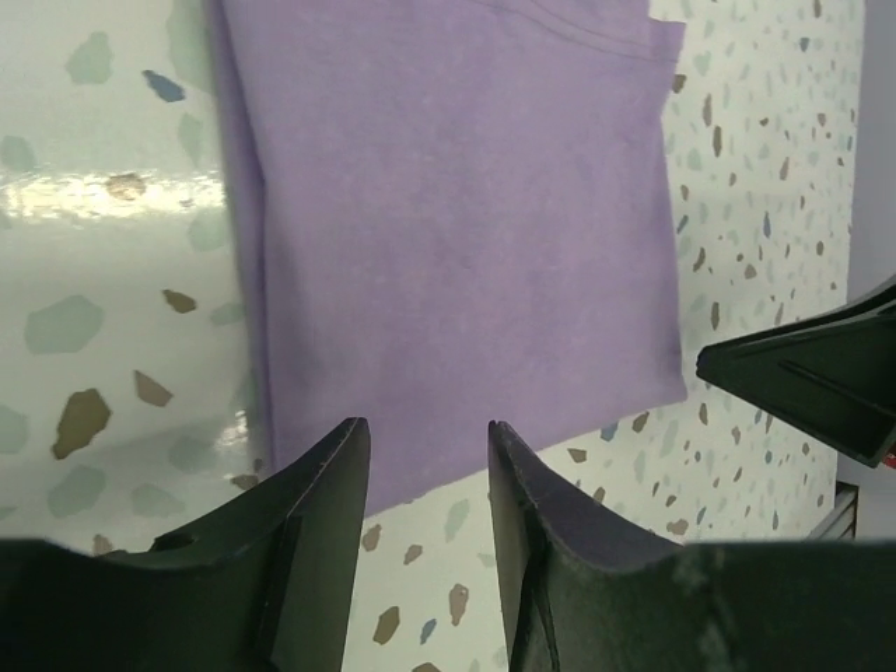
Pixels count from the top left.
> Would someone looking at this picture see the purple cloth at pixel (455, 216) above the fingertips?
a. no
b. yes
b.
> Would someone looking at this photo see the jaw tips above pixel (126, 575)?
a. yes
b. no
a.
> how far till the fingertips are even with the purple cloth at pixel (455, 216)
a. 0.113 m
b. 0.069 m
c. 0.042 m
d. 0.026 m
a.
